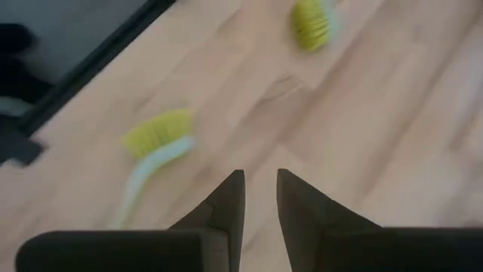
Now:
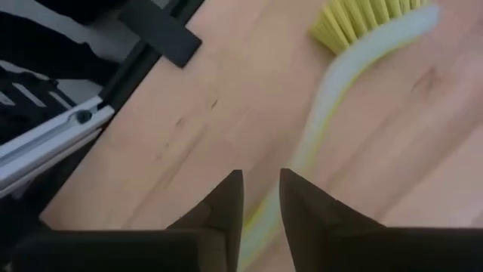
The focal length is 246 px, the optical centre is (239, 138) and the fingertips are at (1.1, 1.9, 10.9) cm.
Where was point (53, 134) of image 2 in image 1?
out of view
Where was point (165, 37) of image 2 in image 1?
[8, 146]
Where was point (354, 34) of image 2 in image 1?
[146, 151]
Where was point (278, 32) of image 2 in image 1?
[104, 146]
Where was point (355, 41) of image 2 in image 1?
[147, 155]
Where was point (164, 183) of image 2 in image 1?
out of view
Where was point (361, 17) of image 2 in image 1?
[150, 142]
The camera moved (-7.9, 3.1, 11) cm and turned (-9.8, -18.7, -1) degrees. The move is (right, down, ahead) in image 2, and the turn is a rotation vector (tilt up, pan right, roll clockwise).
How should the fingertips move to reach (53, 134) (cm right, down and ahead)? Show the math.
Same point in image 1: out of view, so can't triangulate
Depth by eye ~ 15.6 cm
Right of the camera ~ -12.0 cm
Down from the camera ~ -0.2 cm
Offset = (right, down, depth) - fingertips = (-12.0, -0.2, 15.6) - (1.1, 1.9, 10.9) = (-13.1, -2.1, 4.7) cm
Is that point where the fingertips would close? no
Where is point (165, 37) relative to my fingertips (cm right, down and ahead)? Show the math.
Same point in image 1: (8, 146)
Lens distortion: small
Without the rotation = (8, 146) rotated by (9.8, 18.7, 1) degrees = (126, 103)
Disparity in y = 103 - 37 = 66 px
Pixels from centre = 103 - 138 = -35 px
Depth = (focal length * move down - pixels from centre * move ahead) / disparity = (246 * 3.1 - (-35) * 11) / 66 = (762.6 - (-385)) / 66 = 1147.6 / 66 = 17.4 cm
Right of the camera = (x - centre x) * depth / focal length = (165 - 239) * 17.4 / 246 = -5.2 cm
Down from the camera = (y - centre y) * depth / focal length = (37 - 138) * 17.4 / 246 = -7.1 cm
Offset = (right, down, depth) - fingertips = (-5.2, -7.1, 17.4) - (1.1, 1.9, 10.9) = (-6.3, -9.0, 6.5) cm
Is that point where the fingertips would close? no
